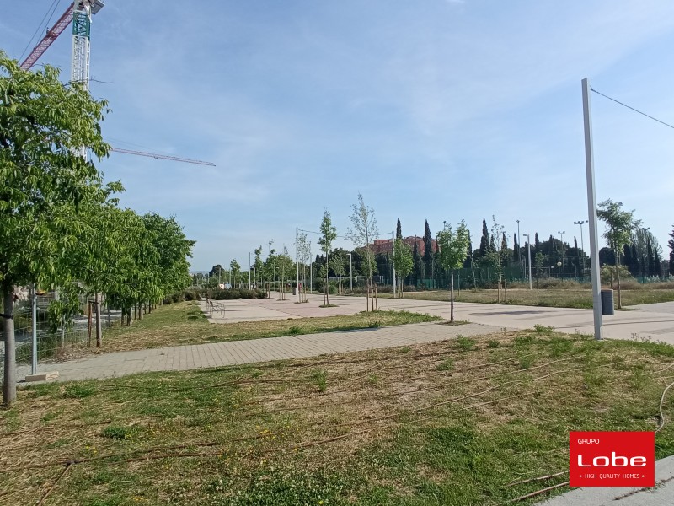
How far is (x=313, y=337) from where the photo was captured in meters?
12.9

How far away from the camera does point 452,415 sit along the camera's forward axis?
5.23 meters

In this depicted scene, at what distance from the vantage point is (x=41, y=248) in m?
5.16

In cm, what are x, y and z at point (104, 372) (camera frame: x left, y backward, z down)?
(470, -889, 241)

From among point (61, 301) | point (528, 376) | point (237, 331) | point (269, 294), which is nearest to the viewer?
point (528, 376)

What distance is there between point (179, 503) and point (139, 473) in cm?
78

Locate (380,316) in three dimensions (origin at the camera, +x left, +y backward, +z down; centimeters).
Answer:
(-186, -1884, 273)

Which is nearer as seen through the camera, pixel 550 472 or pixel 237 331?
pixel 550 472

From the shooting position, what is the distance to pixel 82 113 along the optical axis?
599cm

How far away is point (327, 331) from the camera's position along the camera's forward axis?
47.0 ft

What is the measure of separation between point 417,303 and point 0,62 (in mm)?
27930

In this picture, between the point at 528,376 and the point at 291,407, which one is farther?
the point at 528,376

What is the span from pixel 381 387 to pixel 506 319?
464 inches

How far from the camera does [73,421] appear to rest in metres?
5.58

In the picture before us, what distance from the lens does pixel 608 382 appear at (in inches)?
249

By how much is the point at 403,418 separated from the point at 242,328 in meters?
12.3

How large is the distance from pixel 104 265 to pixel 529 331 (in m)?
10.6

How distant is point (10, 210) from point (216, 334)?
10.1 metres

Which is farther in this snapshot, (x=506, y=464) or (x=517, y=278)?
(x=517, y=278)

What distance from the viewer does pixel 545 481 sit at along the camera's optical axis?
3578mm

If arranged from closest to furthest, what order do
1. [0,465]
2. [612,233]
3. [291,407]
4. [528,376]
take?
1. [0,465]
2. [291,407]
3. [528,376]
4. [612,233]

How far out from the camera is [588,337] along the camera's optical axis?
1043cm

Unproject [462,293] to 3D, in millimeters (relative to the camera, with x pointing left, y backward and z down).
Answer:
(-12896, -45250, 4125)
